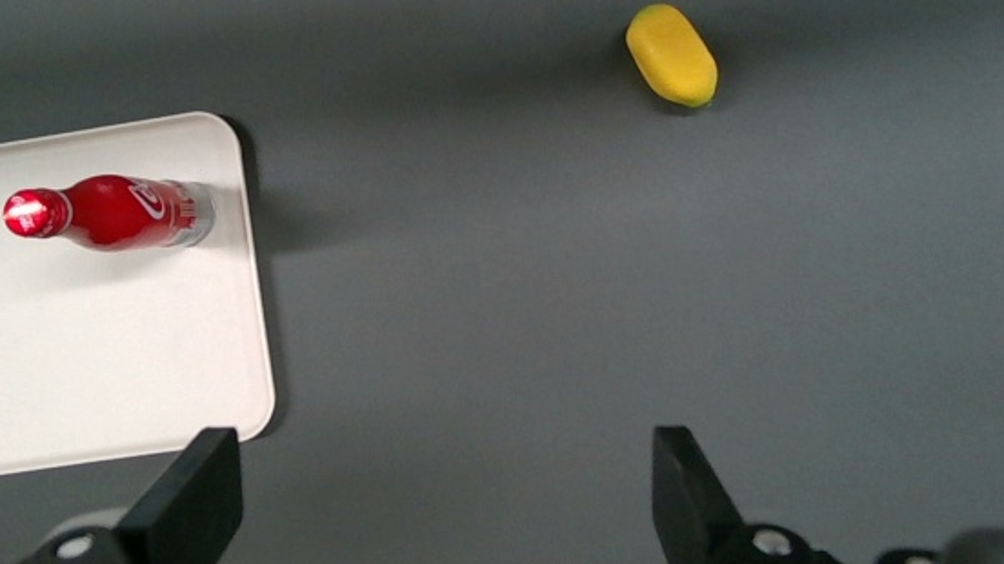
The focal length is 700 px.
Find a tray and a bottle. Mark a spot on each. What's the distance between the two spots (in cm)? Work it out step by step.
Tray: pixel (48, 353), depth: about 57.2 cm
Bottle: pixel (108, 211), depth: about 44.1 cm
Difference across the image: about 17.0 cm
Depth difference = 57.2 - 44.1 = 13.1 cm
Distance = sqrt(difference across the image^2 + depth difference^2) = sqrt(17.0^2 + 13.1^2) = 21.5 cm
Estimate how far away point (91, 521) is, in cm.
56.9
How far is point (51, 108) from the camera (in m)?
0.579
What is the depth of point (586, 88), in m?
0.563
